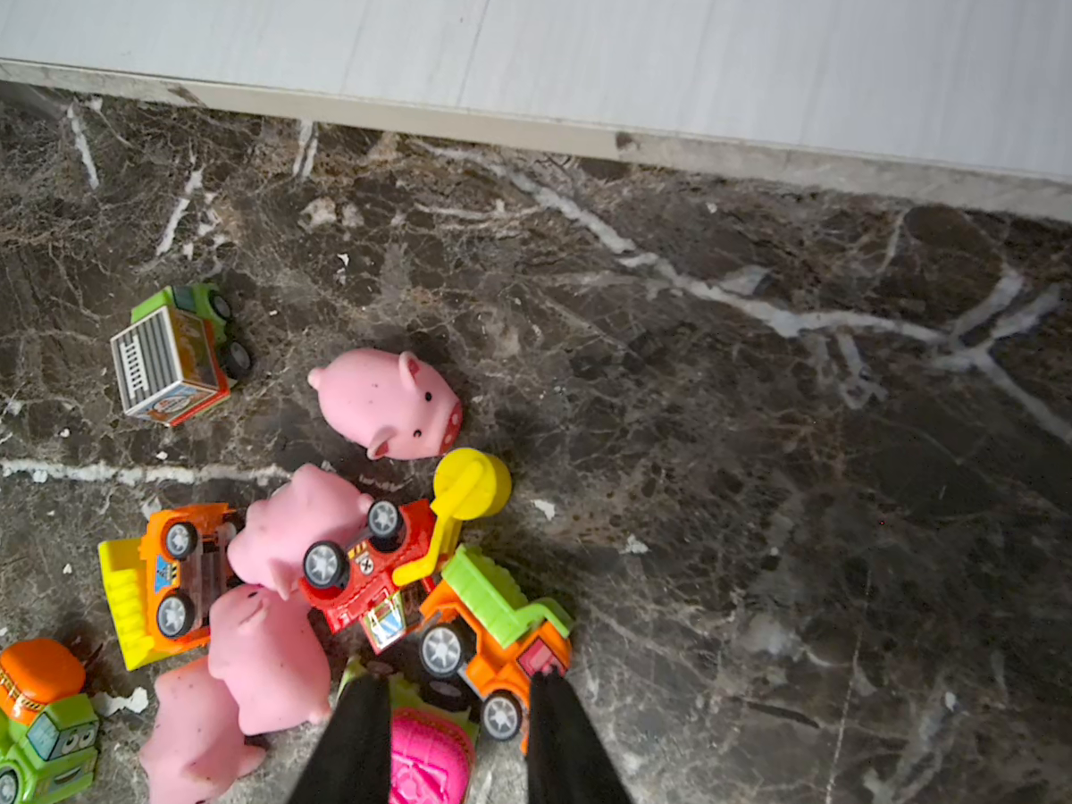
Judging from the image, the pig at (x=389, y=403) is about 0.047 m long.
